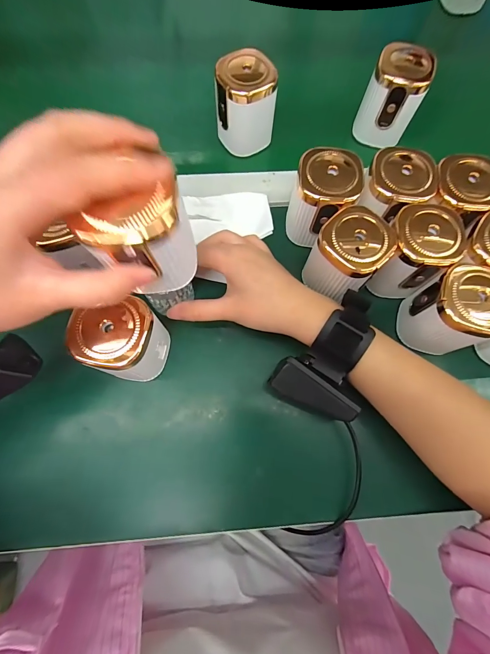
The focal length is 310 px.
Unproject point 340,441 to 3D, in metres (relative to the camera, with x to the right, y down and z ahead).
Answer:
(0.078, 0.095, 0.259)

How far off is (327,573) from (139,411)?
0.951 ft

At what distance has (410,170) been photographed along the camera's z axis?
0.259 meters

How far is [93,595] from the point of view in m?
0.248

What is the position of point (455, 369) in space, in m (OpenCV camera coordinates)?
(0.194, 0.039, 0.290)

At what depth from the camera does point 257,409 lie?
0.909ft

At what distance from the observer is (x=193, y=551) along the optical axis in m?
0.309

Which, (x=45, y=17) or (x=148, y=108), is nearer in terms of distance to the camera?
(x=45, y=17)

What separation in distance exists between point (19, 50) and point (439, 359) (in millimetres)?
826

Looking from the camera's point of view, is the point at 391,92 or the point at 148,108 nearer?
the point at 391,92

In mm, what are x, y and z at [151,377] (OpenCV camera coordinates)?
(-81, 44, 274)

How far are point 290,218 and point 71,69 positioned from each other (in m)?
0.619

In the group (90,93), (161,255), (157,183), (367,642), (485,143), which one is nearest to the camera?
(157,183)

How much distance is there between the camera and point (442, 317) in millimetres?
235

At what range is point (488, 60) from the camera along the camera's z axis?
906mm

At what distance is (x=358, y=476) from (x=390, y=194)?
0.757ft

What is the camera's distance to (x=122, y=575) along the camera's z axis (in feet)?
0.851

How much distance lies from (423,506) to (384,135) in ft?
1.185

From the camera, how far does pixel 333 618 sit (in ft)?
0.816

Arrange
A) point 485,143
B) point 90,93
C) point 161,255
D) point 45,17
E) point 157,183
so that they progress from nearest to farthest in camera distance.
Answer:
point 157,183 < point 161,255 < point 45,17 < point 90,93 < point 485,143

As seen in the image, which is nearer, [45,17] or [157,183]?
[157,183]

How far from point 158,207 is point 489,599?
0.289m

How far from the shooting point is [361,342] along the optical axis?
22.6 centimetres
